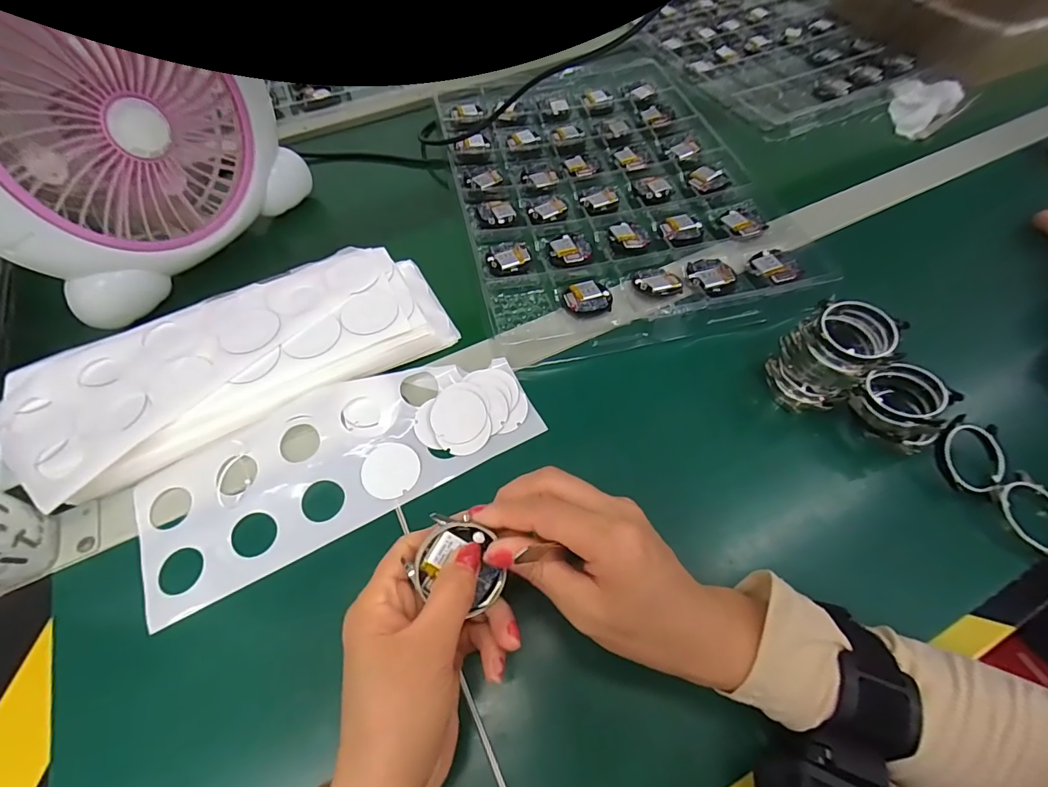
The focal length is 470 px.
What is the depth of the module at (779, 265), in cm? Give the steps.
Edge pixels: (749, 272), (803, 272)
Actual size: about 4.9 cm
Apparent size = 803 - 749 = 54 px
Distance = focal length * actual size / apparent size = 470 * 4.9 / 54 = 42.6 cm
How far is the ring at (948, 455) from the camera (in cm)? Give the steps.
Edge pixels: (964, 416), (964, 491)
Actual size: about 5.1 cm
Apparent size = 491 - 416 = 75 px
Distance = focal length * actual size / apparent size = 470 * 5.1 / 75 = 32.0 cm
